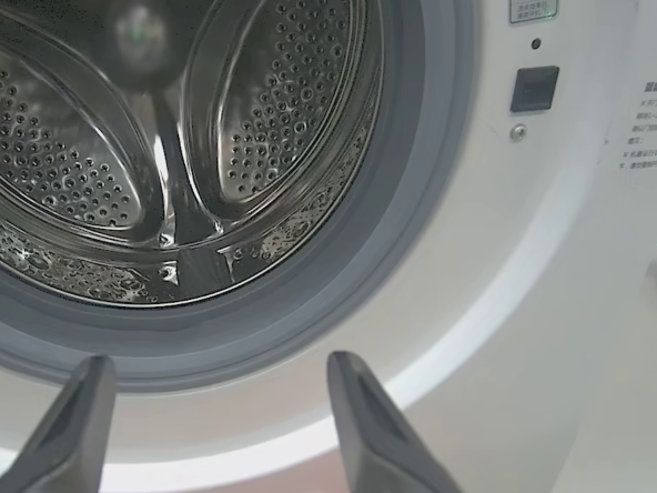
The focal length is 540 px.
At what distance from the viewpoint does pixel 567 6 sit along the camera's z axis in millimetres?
265

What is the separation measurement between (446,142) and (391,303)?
0.087 meters

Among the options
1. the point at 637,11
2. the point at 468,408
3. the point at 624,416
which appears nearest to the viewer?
the point at 637,11

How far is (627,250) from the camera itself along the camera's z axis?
0.304m

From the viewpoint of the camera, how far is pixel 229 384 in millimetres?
310

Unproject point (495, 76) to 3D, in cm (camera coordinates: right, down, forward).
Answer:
(7.3, -7.6, 27.4)

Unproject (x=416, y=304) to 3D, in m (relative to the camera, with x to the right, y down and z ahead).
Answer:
(0.047, 0.033, 0.311)

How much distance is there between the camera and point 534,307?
31.4cm

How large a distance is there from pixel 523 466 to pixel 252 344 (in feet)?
0.777

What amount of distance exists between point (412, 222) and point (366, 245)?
2.5 centimetres

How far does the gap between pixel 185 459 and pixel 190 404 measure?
4.1 cm

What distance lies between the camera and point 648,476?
734mm

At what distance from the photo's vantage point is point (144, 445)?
0.308 metres

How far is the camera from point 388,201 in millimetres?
301

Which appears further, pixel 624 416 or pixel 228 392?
pixel 624 416

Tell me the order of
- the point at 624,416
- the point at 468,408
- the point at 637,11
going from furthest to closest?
the point at 624,416 > the point at 468,408 > the point at 637,11

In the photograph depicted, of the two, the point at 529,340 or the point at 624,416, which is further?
the point at 624,416

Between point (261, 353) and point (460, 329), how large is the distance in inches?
4.44

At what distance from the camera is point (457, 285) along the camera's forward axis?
1.018 ft

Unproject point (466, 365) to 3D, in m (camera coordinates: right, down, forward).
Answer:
(0.077, 0.069, 0.324)

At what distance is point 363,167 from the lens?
0.328m

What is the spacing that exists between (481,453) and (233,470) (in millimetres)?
170
